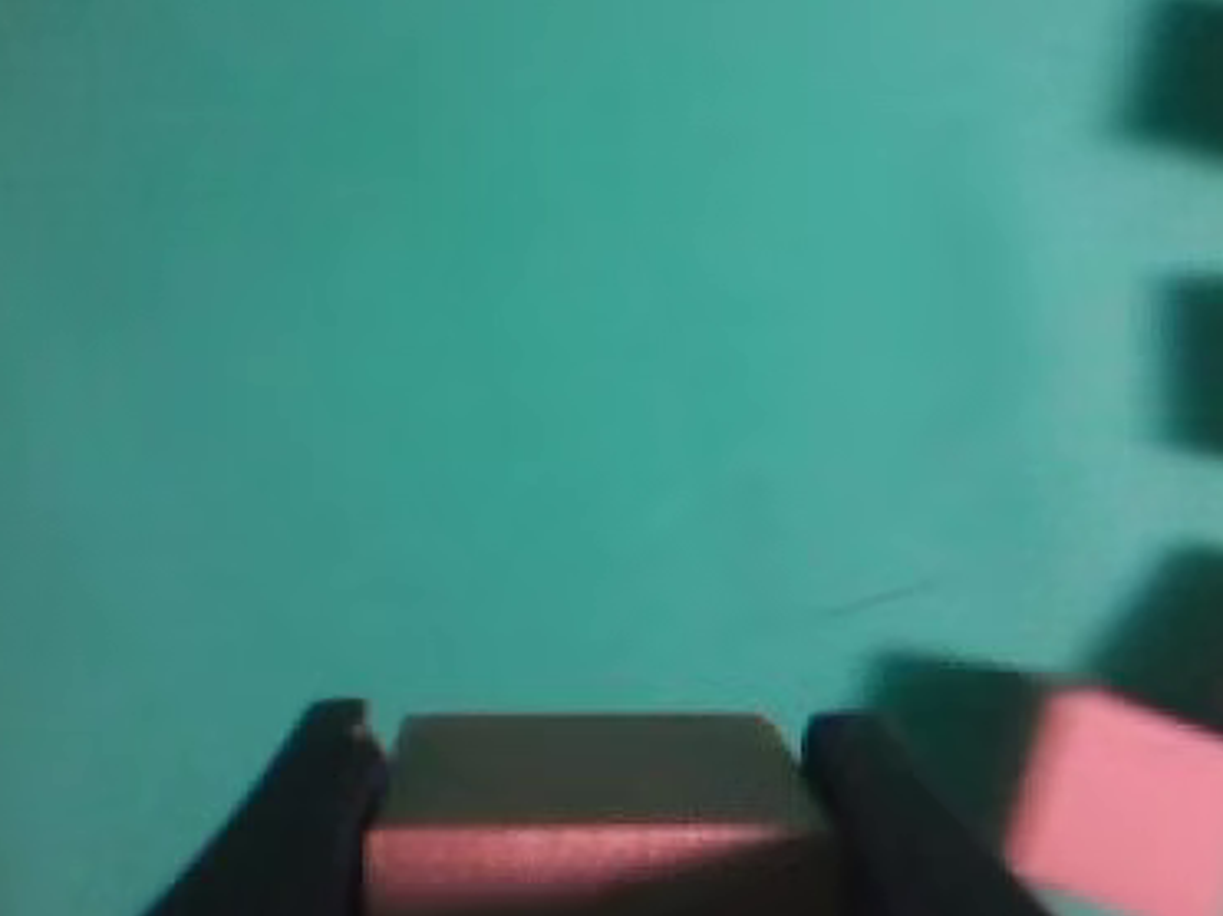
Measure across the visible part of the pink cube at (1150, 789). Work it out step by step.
Actual size: about 3.1 cm
Edges: (1107, 908), (1175, 722)
Size in the image = sqrt((1175 - 1107)^2 + (908 - 722)^2) = 198 px
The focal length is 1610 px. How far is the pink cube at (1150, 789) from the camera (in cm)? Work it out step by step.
Depth = focal length * actual size / size in the image = 1610 * 3.1 / 198 = 25.2 cm
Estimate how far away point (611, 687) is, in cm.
28.3
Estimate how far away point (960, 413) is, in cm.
27.9
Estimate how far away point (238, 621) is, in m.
0.30
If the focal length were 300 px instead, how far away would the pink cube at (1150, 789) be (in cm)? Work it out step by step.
Depth = focal length * actual size / size in the image = 300 * 3.1 / 198 = 4.7 cm
